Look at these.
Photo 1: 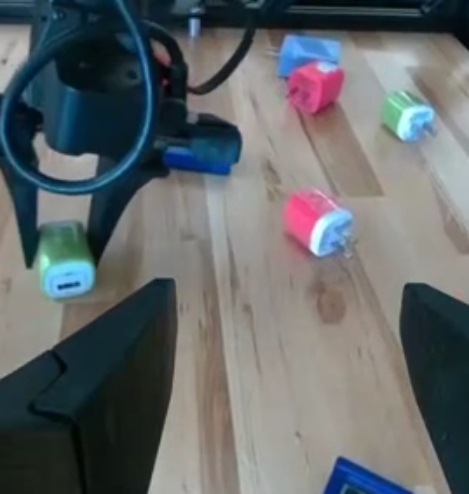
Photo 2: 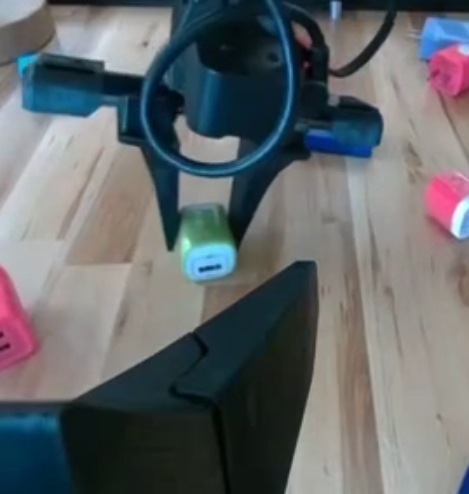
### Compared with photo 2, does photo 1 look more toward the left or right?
right

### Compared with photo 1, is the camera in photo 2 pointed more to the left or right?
left

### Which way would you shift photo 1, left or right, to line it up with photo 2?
right

